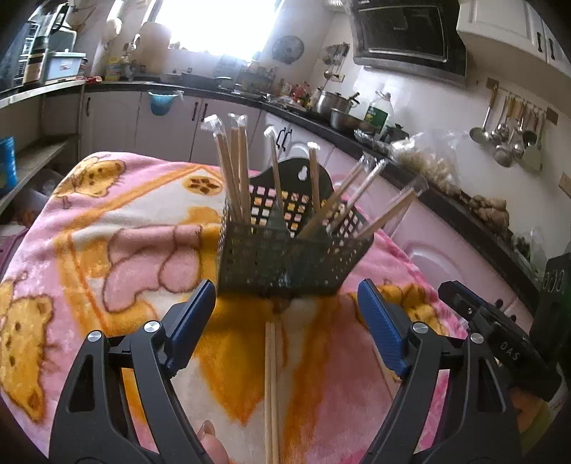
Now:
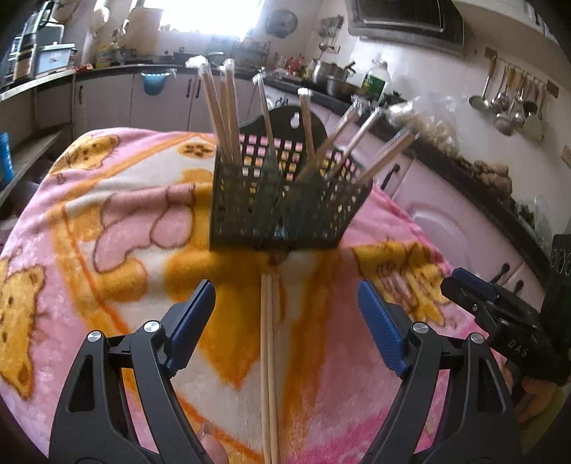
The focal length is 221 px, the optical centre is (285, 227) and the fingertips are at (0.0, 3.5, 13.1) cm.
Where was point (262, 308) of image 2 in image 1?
[266, 353]
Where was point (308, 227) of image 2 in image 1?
[310, 276]
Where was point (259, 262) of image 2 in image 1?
[264, 310]
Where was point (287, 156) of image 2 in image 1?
[293, 207]
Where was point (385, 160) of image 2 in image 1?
[388, 215]
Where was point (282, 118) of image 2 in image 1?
[291, 170]
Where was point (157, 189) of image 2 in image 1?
[164, 228]
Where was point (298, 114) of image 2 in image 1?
[306, 167]
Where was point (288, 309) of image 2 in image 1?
[290, 354]
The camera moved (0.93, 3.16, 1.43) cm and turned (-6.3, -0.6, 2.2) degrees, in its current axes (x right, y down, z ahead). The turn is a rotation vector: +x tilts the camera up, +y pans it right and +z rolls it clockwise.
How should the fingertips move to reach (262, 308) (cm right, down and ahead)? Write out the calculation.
Match in image 1: (266, 353)
Lens distortion: too large to triangulate
Depth ≈ 20.2 cm
Right of the camera ≈ -2.2 cm
Down from the camera ≈ 7.7 cm
From the fingertips = (right, down, depth) − fingertips = (-2.2, 7.7, 20.2) − (0.0, 3.5, 13.1) = (-2.2, 4.2, 7.1) cm
Between the fingers? no
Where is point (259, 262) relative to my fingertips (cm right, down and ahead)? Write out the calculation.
Match in image 1: (264, 310)
Lens distortion: too large to triangulate
Depth ≈ 24.0 cm
Right of the camera = (x − centre x) × depth / focal length = (259 − 285) × 24.0 / 221 = -2.8 cm
Down from the camera = (y − centre y) × depth / focal length = (262 − 227) × 24.0 / 221 = 3.8 cm
From the fingertips = (right, down, depth) − fingertips = (-2.8, 3.8, 24.0) − (0.0, 3.5, 13.1) = (-2.8, 0.3, 10.9) cm
Between the fingers? no
